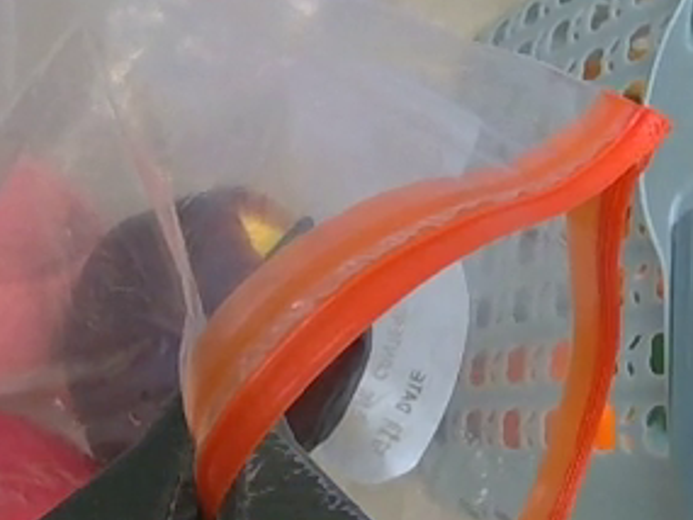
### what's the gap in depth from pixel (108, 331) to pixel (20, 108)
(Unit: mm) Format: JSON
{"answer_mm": 85}

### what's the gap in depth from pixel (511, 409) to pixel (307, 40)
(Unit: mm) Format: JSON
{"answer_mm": 65}

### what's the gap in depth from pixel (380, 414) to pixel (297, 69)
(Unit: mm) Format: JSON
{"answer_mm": 133}

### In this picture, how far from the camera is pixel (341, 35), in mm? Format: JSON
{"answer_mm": 407}

